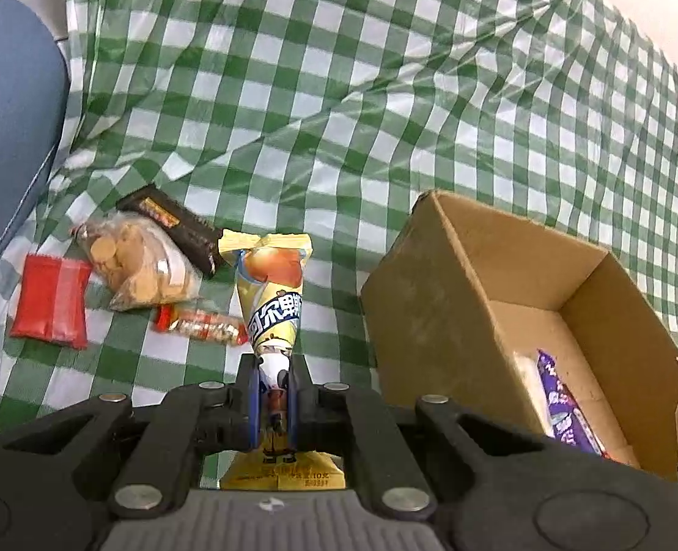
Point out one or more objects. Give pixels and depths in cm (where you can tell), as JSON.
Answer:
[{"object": "dark chocolate bar", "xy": [178, 222]}, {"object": "cardboard box", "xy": [441, 311], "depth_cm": 31.8}, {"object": "small red-ended nut packet", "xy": [202, 326], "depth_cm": 32.5}, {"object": "purple wrapper", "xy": [563, 406], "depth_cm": 35.0}, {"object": "green checked cloth", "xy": [349, 48], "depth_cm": 50.3}, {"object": "yellow cone-shaped snack", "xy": [272, 299], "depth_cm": 15.2}]

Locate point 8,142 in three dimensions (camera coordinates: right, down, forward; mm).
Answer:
(-228, -93, 247)

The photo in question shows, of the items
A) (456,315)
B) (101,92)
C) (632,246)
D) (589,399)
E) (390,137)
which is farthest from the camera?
(632,246)

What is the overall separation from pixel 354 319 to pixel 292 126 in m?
0.211

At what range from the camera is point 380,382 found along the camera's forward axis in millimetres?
375

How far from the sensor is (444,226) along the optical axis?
33.4 centimetres

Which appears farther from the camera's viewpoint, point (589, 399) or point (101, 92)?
point (589, 399)

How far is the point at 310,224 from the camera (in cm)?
46.1

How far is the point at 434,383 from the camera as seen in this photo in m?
0.305

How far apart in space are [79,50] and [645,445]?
2.232 ft

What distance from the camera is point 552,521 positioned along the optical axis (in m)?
0.055

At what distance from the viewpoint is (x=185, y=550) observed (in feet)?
0.161

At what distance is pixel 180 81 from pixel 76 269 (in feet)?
0.868

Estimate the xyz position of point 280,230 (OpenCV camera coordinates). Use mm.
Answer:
(-58, -45, 447)

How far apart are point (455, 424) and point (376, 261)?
395 mm

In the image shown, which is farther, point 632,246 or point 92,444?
point 632,246

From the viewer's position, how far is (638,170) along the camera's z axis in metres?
0.678

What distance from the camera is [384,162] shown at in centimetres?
52.0
